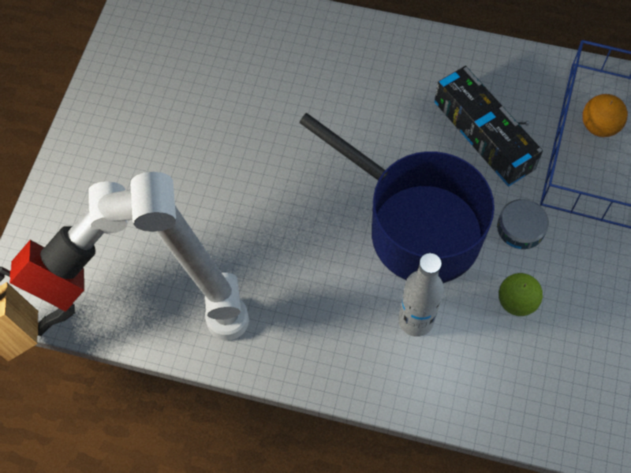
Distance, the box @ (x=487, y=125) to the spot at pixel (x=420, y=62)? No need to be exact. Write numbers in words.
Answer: Twenty-two centimetres.
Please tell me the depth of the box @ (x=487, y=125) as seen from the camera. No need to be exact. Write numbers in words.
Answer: One hundred seventy-one centimetres.
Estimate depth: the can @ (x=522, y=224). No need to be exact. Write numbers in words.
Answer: One hundred sixty-six centimetres.
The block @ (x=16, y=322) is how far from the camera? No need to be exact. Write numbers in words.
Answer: One hundred forty-five centimetres.
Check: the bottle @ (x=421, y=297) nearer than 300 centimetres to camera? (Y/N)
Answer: Y.
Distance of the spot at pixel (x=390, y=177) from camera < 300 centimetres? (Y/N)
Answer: Y.
